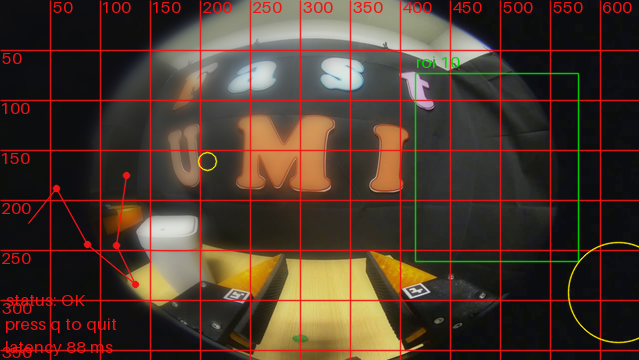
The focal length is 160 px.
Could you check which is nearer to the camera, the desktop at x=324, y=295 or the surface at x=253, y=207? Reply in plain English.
Of the desktop at x=324, y=295 and the surface at x=253, y=207, the one in front from the camera's view is the desktop at x=324, y=295.
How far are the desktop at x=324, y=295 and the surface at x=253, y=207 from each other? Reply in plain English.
Measured point to point, the desktop at x=324, y=295 and the surface at x=253, y=207 are 19.7in apart.
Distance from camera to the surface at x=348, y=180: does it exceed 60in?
no
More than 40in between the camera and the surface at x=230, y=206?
no
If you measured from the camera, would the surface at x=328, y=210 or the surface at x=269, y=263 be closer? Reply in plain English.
Of the two, the surface at x=328, y=210 and the surface at x=269, y=263, the one nearest the camera is the surface at x=269, y=263.
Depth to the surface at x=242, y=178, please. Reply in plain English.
The range from the camera to the surface at x=242, y=178 is 25.1in.
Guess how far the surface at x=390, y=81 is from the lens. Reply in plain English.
From where the picture was taken, the surface at x=390, y=81 is about 24.6in away.
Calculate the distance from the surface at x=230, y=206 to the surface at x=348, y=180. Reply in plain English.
From the surface at x=230, y=206 to the surface at x=348, y=180 it is 21.5in.
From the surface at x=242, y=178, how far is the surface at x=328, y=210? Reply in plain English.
The Euclidean distance from the surface at x=242, y=178 to the surface at x=328, y=210 measures 15.9in.
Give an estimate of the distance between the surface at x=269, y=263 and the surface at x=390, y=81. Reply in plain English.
The vector from the surface at x=269, y=263 to the surface at x=390, y=81 has a length of 37.2in.
